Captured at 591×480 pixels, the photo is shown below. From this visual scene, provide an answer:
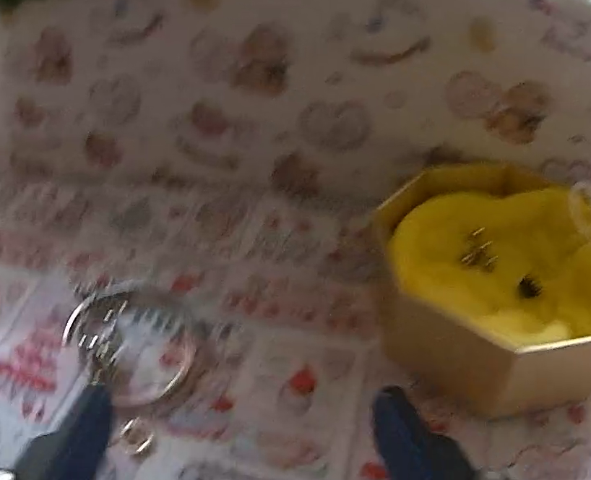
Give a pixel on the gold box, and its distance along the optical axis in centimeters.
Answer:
(507, 367), 13.2 centimeters

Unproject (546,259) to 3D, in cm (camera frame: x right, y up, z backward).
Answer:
(12.5, -0.7, -19.4)

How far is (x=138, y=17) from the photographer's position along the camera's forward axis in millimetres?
204

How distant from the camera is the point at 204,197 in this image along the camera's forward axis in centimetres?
26.7

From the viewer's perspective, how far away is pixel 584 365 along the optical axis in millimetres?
132

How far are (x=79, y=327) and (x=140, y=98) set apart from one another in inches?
5.34

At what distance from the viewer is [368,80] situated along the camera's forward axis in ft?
0.683

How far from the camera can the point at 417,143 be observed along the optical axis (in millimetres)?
224

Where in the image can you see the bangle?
(137, 345)

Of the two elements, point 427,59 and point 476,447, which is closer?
point 476,447

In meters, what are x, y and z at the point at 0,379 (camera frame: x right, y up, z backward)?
(-0.138, -0.064, -0.167)

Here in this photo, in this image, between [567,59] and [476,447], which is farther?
[567,59]

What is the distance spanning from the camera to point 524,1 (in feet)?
0.516

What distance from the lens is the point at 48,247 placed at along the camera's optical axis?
235 millimetres

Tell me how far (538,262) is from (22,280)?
0.275m

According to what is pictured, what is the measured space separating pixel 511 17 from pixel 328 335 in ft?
0.546

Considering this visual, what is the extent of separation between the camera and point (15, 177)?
0.983 feet

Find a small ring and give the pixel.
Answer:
(137, 436)

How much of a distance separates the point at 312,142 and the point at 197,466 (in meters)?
0.172

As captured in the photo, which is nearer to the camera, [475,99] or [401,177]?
[475,99]
